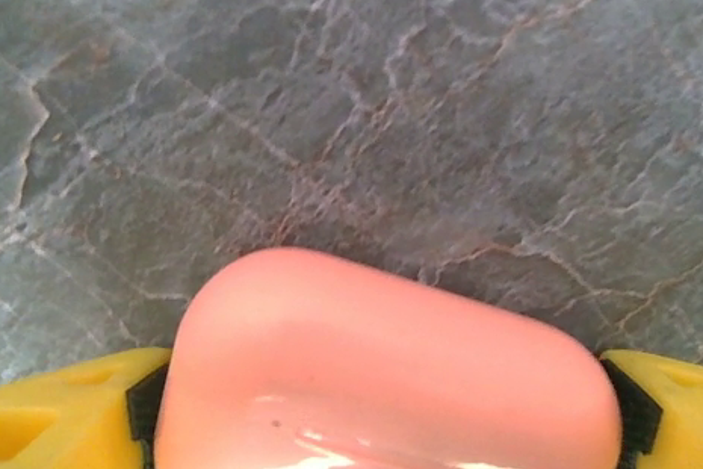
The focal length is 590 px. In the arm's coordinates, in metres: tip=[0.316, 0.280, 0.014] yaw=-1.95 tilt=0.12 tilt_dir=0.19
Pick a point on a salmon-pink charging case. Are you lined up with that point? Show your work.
Salmon-pink charging case: at (337, 388)
Spot straight below the gripper: (390, 371)
Error right in the picture: about -0.006 m
Error up in the picture: about 0.012 m, after correcting for the viewing angle (in raw pixels, the point is below the landing spot)
Picture right, in the arm's axes = (cos(yaw), sin(yaw)) = (cos(-1.95), sin(-1.95)) = (-0.370, -0.929)
Picture up, in the arm's axes = (-sin(yaw), cos(yaw)) = (0.929, -0.370)
Move = error right * picture right + error up * picture up = -0.006 * (-0.370, -0.929) + 0.012 * (0.929, -0.370) = (0.013, 0.001) m
New position = tip + move = (0.316, 0.280) + (0.013, 0.001) = (0.329, 0.281) m
Distance to move = sqrt(0.013^2 + 0.001^2) = 0.013 m
Lined up (within 0.02 m)? 0.013 < 0.02, so yes
